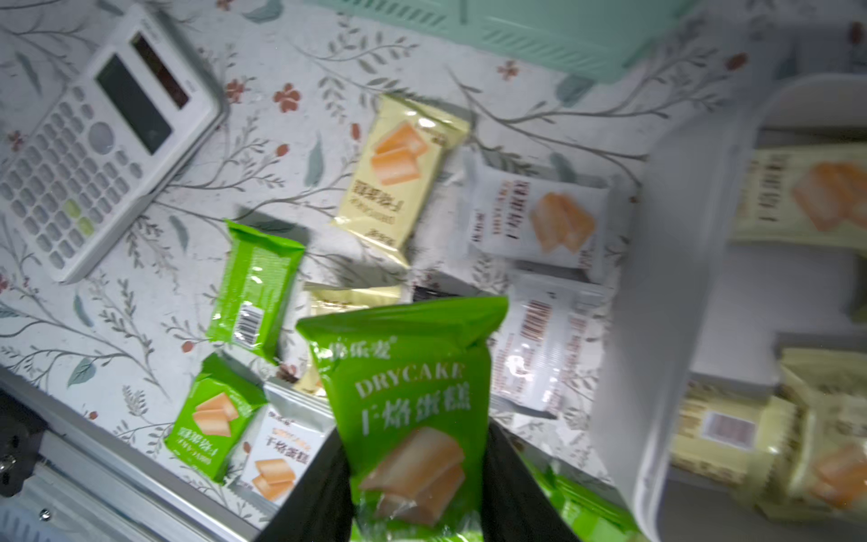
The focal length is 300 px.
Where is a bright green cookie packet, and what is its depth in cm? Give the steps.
Location: (224, 399)
Edge pixels: (189, 465), (238, 374)
Span in pixels = √((238 - 189)² + (465 - 374)²) = 103 px
Physical span ≈ 6.9 cm
Distance = focal length × physical span / span in pixels = 300 × 6.9 / 103 = 20.1 cm
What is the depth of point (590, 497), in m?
0.178
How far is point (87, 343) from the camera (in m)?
0.230
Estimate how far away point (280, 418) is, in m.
0.197
